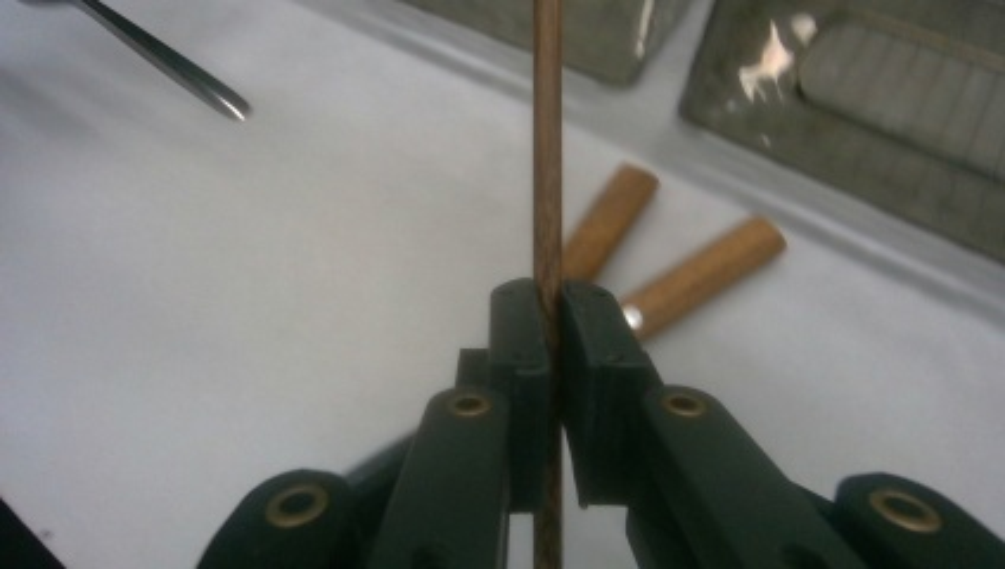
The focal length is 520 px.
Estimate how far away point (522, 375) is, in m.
0.07
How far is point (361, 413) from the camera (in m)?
0.16
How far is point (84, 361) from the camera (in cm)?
17.2
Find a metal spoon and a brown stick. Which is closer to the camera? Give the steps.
Metal spoon: at (219, 96), depth ≈ 22.4 cm
Brown stick: at (752, 243), depth ≈ 17.0 cm
Compare the depths: 17.0 < 22.4
Closer to the camera: brown stick
